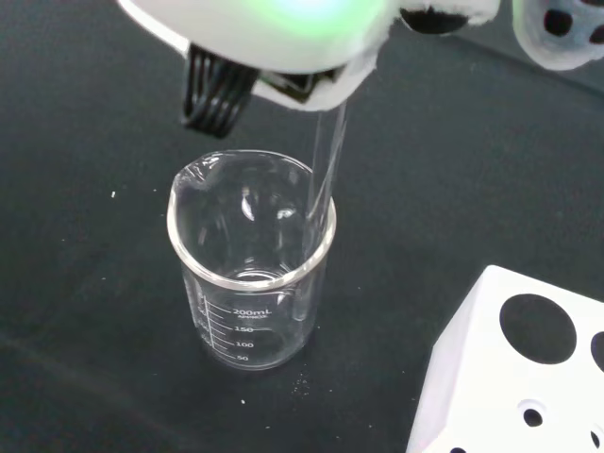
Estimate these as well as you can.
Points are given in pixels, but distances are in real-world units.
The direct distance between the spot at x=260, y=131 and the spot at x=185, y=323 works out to 0.14 m.
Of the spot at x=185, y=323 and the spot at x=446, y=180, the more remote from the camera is the spot at x=446, y=180.
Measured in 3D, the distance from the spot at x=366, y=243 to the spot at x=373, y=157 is 0.07 m.
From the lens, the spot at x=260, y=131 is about 0.39 m away.
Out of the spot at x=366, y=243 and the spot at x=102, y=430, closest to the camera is the spot at x=102, y=430.
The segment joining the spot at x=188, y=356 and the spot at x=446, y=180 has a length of 0.19 m.
